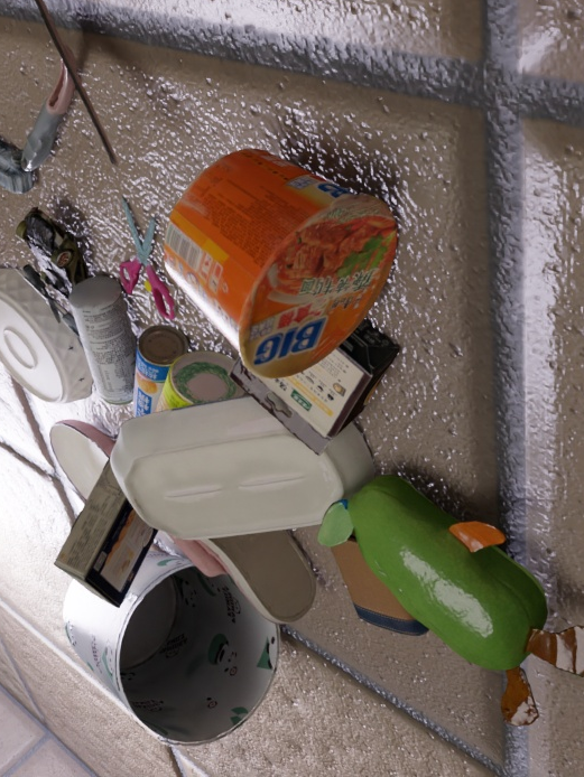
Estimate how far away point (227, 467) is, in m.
0.97
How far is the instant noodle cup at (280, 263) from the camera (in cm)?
75.7
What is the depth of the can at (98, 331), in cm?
114.1
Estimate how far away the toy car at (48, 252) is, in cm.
113.1
